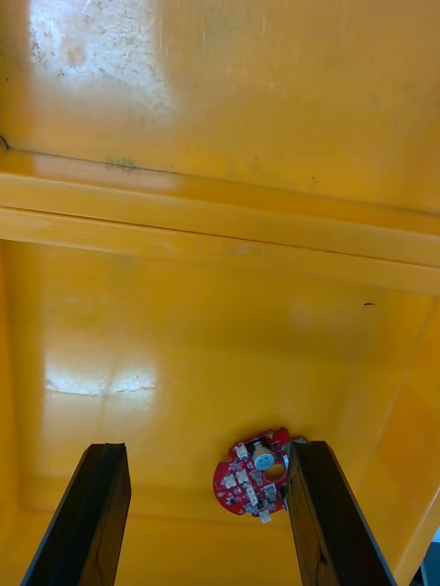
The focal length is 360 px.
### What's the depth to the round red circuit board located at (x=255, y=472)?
It's 29.2 cm away.

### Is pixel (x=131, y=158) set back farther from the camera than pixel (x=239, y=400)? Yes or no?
no

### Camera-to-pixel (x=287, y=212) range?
Pixel (x=287, y=212) sits about 16.9 cm away.

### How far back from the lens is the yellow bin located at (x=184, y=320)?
It's 25.7 cm away.

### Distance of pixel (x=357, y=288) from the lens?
About 25.2 cm from the camera.

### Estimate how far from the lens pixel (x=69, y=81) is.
The camera is 20.1 cm from pixel (x=69, y=81).

